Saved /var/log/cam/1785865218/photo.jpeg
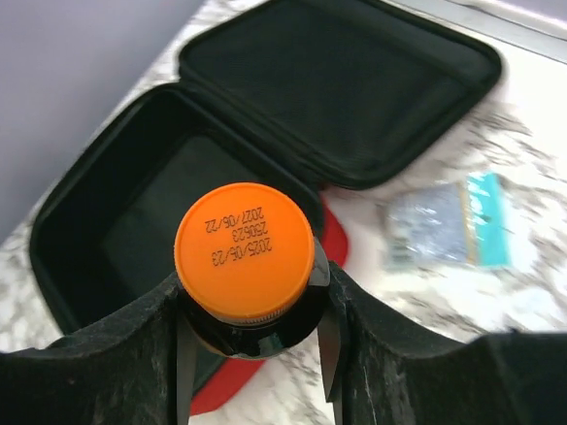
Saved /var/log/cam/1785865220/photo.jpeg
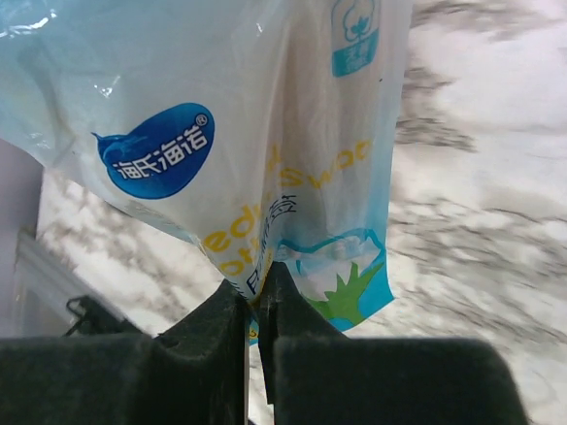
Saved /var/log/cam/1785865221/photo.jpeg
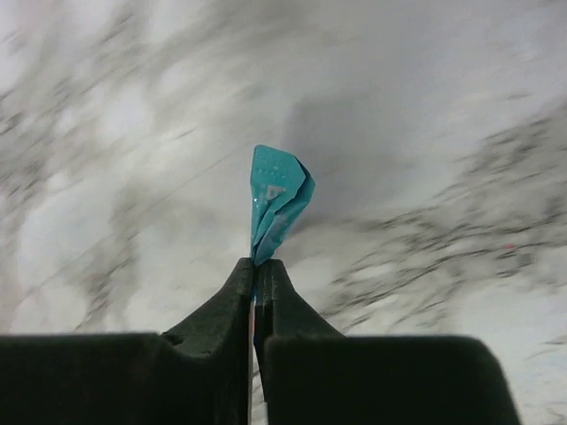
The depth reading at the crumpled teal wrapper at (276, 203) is 124 mm.
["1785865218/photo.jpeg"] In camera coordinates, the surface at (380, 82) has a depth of 326 mm.
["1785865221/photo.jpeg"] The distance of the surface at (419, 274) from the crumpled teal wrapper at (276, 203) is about 76 mm.
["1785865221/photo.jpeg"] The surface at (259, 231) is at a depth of 128 mm.
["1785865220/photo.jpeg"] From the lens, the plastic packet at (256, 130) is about 89 mm away.
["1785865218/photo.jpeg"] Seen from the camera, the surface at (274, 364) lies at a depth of 335 mm.
